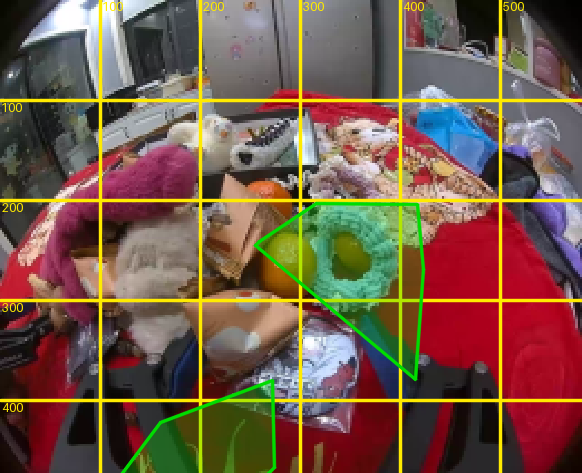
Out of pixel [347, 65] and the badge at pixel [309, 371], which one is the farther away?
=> Pixel [347, 65], it's more distant.
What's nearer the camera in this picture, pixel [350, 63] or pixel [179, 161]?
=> Pixel [179, 161] is in front.
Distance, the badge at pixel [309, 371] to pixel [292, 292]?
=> About 43 millimetres, straight-line.
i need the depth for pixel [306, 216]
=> It's roughly 165 millimetres from the lens.
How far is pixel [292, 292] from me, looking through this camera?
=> 117 millimetres, roughly.
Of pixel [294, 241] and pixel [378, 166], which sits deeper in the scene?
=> pixel [378, 166]
